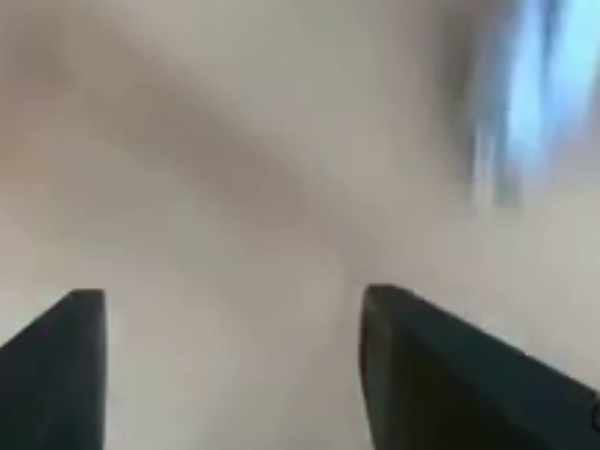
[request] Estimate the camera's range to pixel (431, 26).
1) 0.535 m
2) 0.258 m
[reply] 2
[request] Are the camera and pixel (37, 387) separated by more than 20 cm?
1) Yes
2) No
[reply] 2
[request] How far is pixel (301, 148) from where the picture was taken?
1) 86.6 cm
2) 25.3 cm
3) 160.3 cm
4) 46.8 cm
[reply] 2
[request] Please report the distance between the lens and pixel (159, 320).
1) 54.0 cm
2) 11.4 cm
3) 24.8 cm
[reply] 3
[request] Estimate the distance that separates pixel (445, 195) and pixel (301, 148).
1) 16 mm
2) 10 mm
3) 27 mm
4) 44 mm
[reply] 4
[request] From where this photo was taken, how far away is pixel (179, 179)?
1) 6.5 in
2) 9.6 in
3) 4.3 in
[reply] 2
